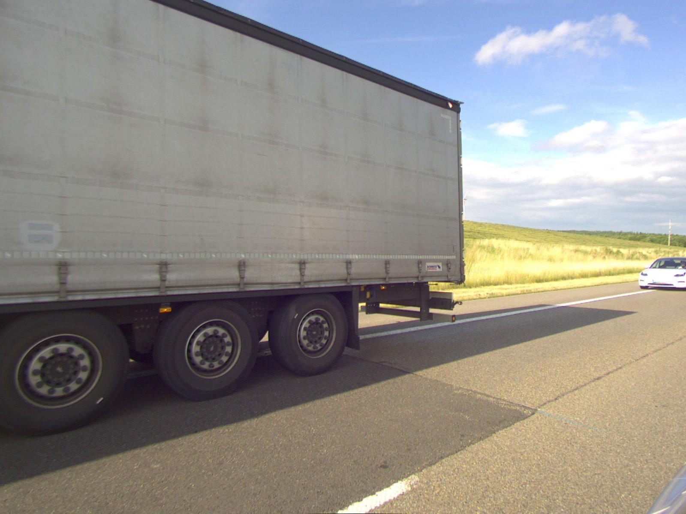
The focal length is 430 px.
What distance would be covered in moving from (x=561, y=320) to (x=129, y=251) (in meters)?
8.84

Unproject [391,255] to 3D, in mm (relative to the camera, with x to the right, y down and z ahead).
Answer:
(684, -14, 5971)

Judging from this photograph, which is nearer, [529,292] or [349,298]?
[349,298]

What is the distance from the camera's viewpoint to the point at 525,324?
29.0 ft

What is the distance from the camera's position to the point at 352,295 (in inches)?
232

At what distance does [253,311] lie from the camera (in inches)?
214

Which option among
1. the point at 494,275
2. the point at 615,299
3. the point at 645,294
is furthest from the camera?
the point at 494,275

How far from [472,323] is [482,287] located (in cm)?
1126

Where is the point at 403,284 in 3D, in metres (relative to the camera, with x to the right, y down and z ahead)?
(0.98, 0.42, 6.84)

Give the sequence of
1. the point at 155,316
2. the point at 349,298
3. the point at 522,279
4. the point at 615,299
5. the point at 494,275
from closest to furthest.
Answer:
1. the point at 155,316
2. the point at 349,298
3. the point at 615,299
4. the point at 494,275
5. the point at 522,279

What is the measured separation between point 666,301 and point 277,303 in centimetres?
1355

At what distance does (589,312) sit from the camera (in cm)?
1060

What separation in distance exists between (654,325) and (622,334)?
1615 millimetres

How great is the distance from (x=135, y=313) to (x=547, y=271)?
84.9 ft

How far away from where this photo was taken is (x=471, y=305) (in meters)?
12.5

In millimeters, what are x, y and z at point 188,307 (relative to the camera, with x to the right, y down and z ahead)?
(-1548, 493, 4344)

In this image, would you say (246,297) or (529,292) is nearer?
(246,297)

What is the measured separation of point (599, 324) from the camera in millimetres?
8824

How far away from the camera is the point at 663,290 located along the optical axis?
17.3 metres

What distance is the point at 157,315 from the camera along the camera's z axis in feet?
14.7

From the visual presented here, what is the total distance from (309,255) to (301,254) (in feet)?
0.43

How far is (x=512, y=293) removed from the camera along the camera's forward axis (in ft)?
53.0

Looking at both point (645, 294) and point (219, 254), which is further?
point (645, 294)
